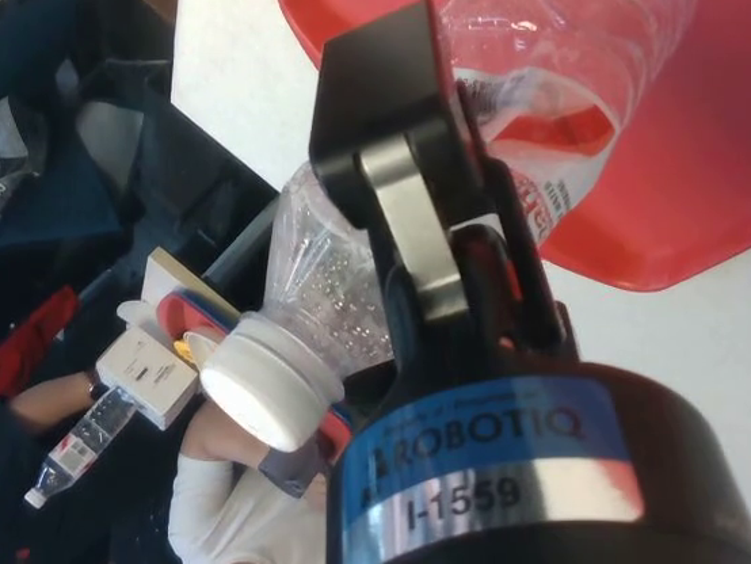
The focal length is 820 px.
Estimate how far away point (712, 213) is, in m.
0.383
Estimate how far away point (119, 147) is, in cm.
203.3
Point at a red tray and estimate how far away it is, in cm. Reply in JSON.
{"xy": [690, 191], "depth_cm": 38.1}
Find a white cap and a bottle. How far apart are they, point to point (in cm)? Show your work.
White cap: at (263, 374), depth: about 20.1 cm
Bottle: at (79, 449), depth: about 129.6 cm
Offset in the image plane: about 49.6 cm
Depth offset = 129.6 - 20.1 = 109.5 cm
Distance = sqrt(offset in the image plane^2 + depth offset^2) = sqrt(49.6^2 + 109.5^2) = 120.2 cm
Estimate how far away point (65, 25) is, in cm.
178.7
